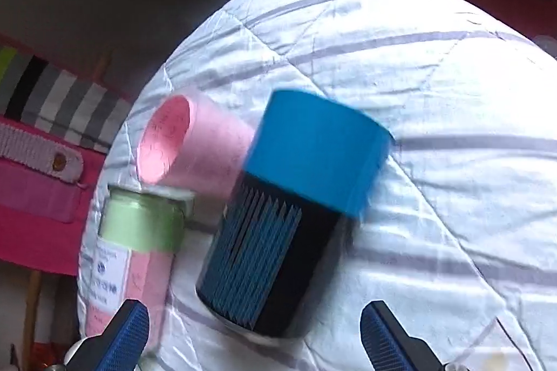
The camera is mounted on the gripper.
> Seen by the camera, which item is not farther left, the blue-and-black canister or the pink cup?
The blue-and-black canister.
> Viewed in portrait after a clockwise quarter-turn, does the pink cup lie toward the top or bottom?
Top.
